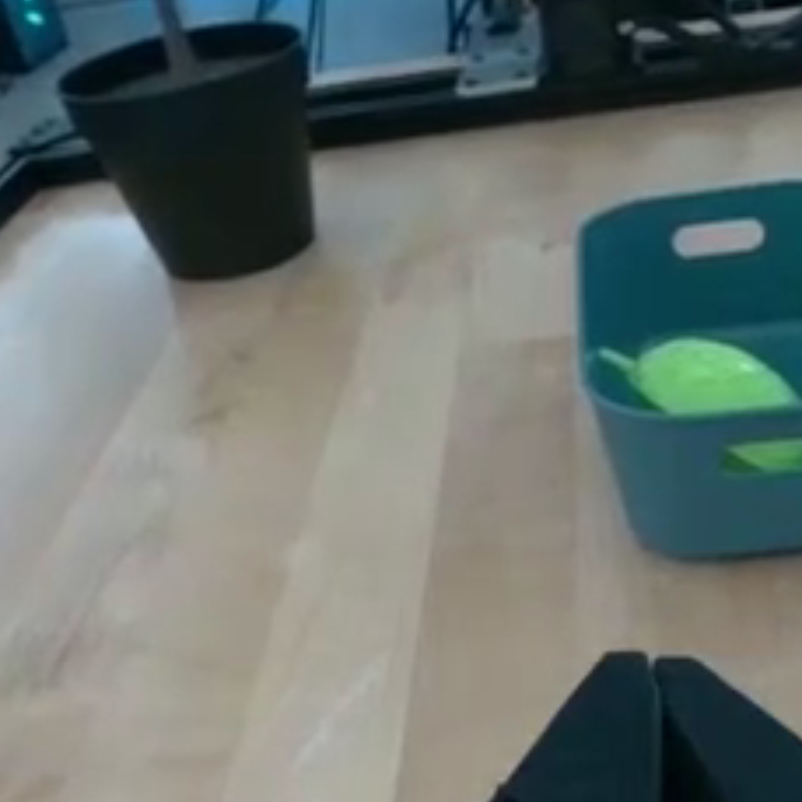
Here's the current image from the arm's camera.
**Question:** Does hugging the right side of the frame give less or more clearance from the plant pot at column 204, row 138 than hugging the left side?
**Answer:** More

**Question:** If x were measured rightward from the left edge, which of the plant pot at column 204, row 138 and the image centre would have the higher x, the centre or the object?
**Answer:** The centre

